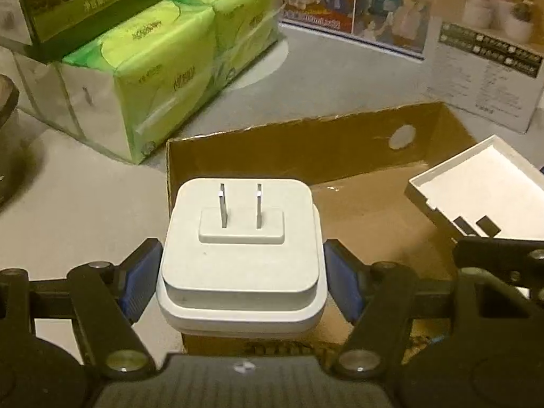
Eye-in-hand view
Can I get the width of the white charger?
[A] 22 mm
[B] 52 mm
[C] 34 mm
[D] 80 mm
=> B
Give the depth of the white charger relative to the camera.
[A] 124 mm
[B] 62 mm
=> A
